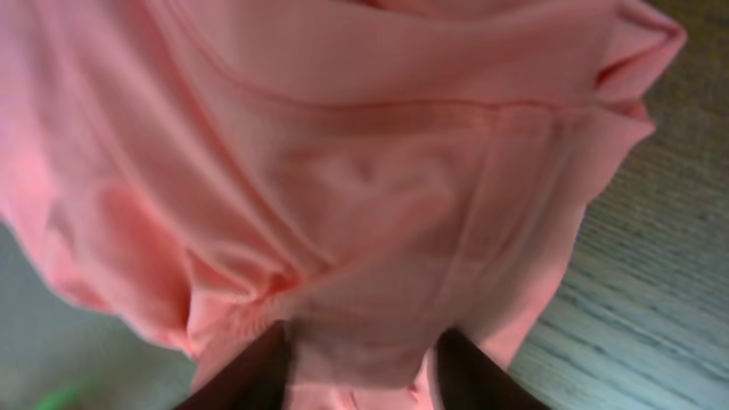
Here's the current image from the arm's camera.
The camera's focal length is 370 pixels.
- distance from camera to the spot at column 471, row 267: 96 millimetres.
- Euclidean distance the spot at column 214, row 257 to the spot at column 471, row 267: 72 millimetres.
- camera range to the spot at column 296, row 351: 103 millimetres.
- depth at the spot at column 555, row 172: 90 millimetres.
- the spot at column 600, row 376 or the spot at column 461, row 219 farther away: The spot at column 600, row 376.
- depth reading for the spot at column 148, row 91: 96 millimetres.
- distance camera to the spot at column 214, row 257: 107 millimetres.
